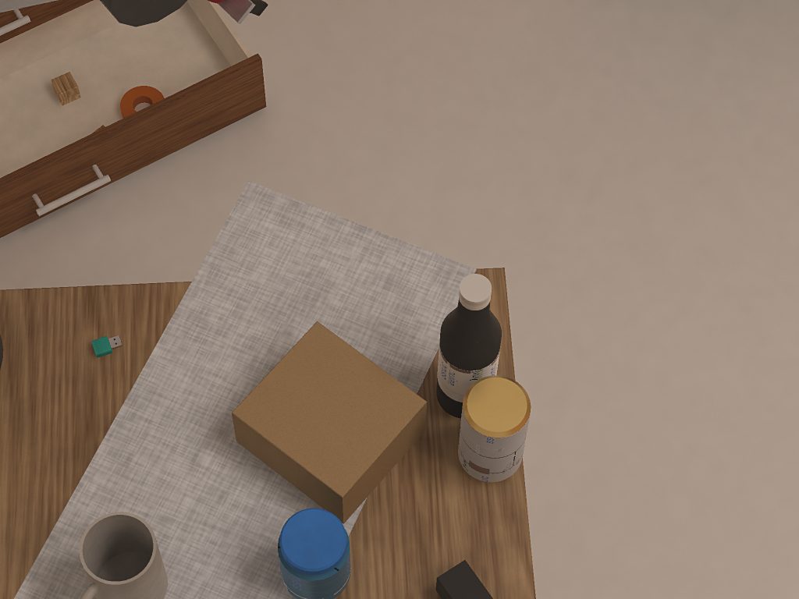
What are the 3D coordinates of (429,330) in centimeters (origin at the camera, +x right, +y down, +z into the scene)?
(3.2, 3.3, 194.9)

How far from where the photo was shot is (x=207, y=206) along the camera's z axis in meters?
2.865

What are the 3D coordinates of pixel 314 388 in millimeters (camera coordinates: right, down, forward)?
(-84, 88, 1835)

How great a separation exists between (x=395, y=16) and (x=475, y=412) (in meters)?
1.393

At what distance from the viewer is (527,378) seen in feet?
8.966

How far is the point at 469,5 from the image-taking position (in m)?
3.051

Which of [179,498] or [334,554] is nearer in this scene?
[334,554]

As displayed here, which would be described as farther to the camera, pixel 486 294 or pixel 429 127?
pixel 429 127

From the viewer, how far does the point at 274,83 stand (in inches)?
117.07

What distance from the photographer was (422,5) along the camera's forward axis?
120.06 inches

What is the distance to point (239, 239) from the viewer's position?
6.554 ft

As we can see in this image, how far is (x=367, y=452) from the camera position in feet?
5.917

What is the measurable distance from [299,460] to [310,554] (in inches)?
4.22

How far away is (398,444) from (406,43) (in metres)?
1.306

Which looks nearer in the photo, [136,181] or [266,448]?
[266,448]

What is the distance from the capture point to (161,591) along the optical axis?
1.790m

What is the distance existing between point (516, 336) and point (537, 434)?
0.163 m
